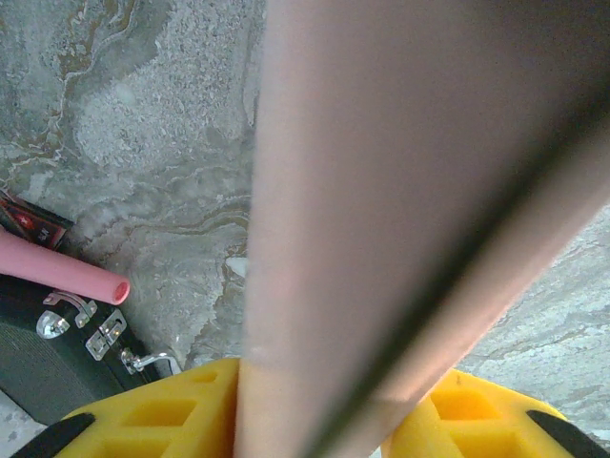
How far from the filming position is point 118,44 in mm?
183

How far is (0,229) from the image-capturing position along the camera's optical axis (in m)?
0.316

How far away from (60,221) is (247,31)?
0.228m

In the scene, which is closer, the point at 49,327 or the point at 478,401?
the point at 478,401

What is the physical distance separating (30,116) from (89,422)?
0.244 meters

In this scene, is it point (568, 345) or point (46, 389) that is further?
point (46, 389)

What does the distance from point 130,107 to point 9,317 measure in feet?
0.695

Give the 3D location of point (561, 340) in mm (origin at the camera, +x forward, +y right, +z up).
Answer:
(214, 148, -64)

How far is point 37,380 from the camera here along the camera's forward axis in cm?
36.8

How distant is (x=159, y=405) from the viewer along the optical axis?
72mm

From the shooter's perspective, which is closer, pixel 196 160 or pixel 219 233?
pixel 196 160

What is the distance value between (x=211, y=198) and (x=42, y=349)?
0.213 m

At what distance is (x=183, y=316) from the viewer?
333mm

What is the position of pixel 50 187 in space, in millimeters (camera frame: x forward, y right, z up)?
(275, -191, 31)

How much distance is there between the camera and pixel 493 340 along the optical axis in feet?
0.757

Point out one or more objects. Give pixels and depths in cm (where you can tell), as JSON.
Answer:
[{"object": "black case", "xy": [47, 381], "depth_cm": 36.0}, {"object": "pink panel", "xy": [380, 192]}]

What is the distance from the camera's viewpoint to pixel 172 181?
9.11 inches

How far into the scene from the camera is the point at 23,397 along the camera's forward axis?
43.9 cm
